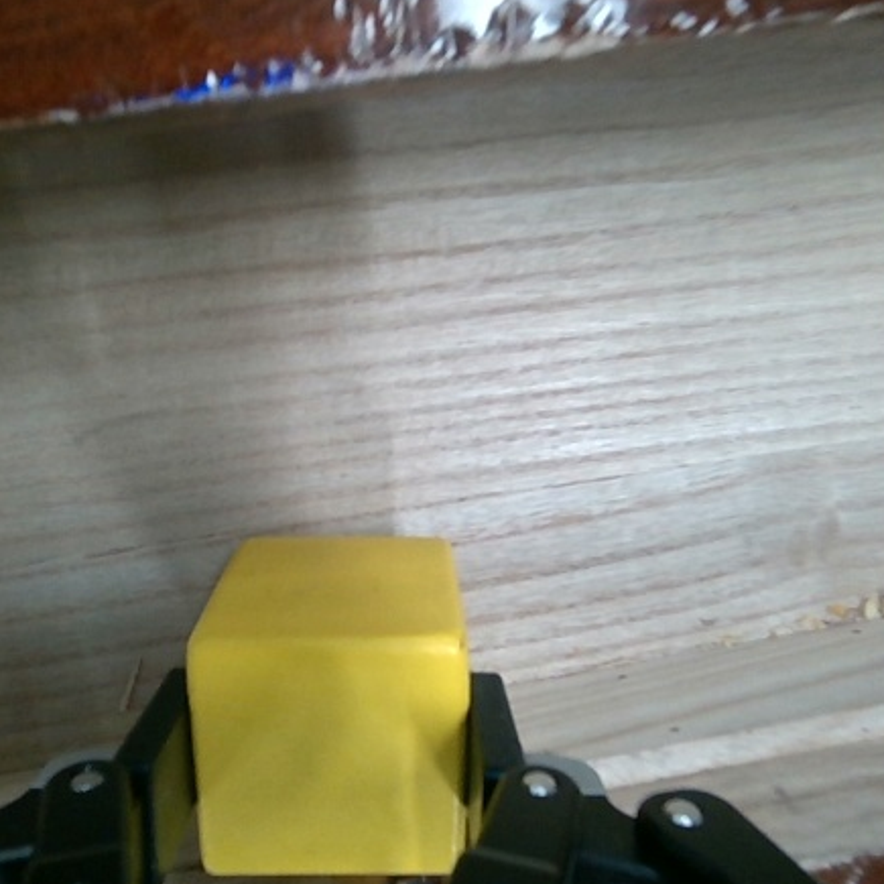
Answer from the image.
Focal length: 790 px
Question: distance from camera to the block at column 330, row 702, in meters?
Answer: The block at column 330, row 702 is at a depth of 0.139 m.

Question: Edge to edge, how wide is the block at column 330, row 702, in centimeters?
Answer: Width-wise, the block at column 330, row 702 comes in at 4.9 cm.

